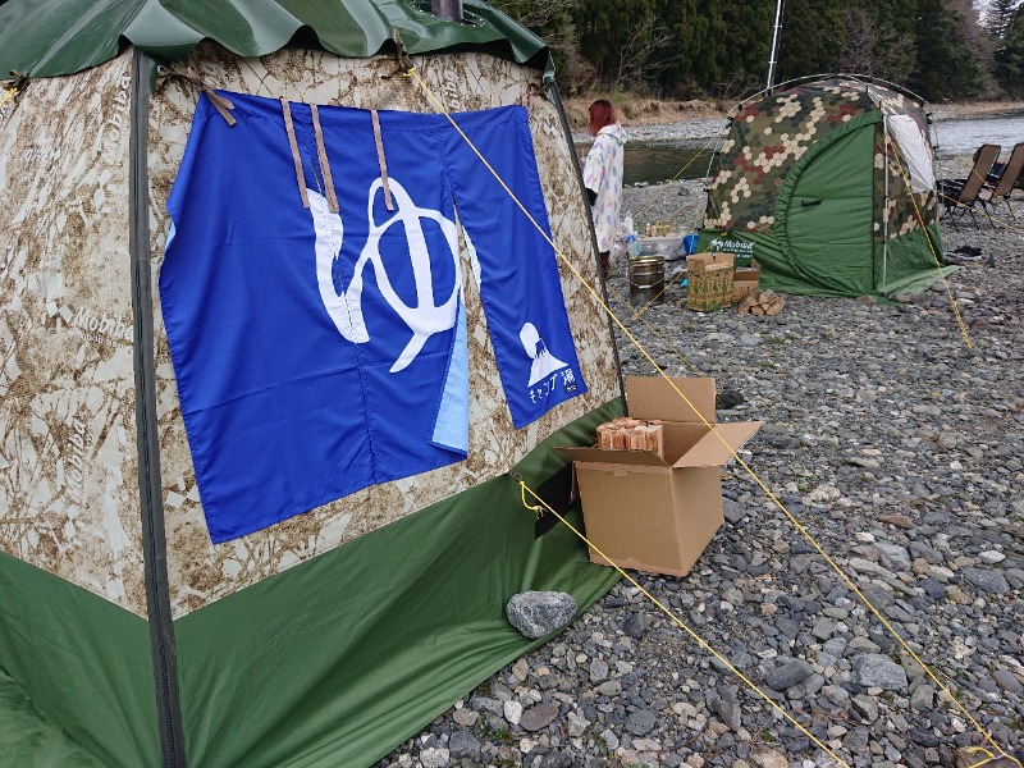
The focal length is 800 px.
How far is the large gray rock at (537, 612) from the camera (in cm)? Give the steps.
Edges: (505, 611), (577, 611)
Physical size ≈ 33.3 cm
Size in the image = 577 - 505 = 72 px
Depth = focal length · physical size / size in the image = 800 · 33.3 / 72 = 370.0 cm
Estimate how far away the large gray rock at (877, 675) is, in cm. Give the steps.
Edges: (853, 669), (906, 675)
Physical size ≈ 22.2 cm
Size in the image = √((906 - 853)² + (675 - 669)²) = 53 px
Depth = focal length · physical size / size in the image = 800 · 22.2 / 53 = 335.1 cm
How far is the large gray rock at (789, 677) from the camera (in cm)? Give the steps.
Edges: (767, 684), (809, 665)
Physical size ≈ 19.5 cm
Size in the image = √((809 - 767)² + (684 - 665)²) = 46 px
Depth = focal length · physical size / size in the image = 800 · 19.5 / 46 = 339.1 cm
